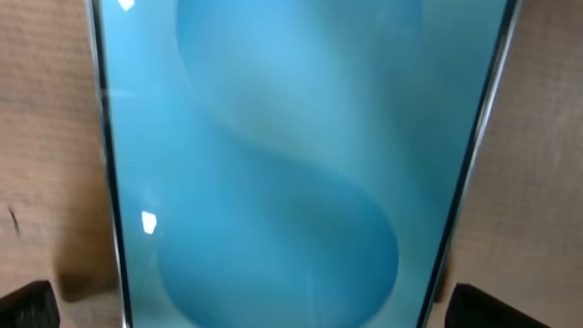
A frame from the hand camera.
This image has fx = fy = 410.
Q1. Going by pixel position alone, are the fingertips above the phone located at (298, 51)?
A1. No.

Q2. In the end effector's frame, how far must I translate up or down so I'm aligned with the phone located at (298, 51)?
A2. Up by 5.7 centimeters.

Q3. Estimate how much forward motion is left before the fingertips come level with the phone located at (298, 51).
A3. 0.6 centimeters.

